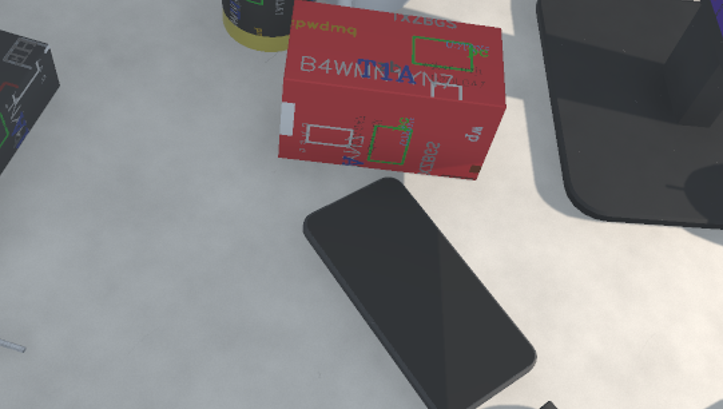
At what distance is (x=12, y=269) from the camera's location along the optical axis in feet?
1.546

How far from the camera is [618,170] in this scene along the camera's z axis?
0.553 meters

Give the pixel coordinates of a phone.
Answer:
[420,298]

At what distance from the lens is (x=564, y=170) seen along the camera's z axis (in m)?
0.550

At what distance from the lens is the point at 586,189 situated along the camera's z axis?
54.0 cm

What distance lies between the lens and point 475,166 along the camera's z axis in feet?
1.743

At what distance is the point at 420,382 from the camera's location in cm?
45.4

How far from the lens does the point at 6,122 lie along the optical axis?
0.490 metres

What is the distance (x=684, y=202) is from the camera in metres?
0.545

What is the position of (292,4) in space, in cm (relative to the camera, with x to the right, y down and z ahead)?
(-4.6, -13.4, 55.2)
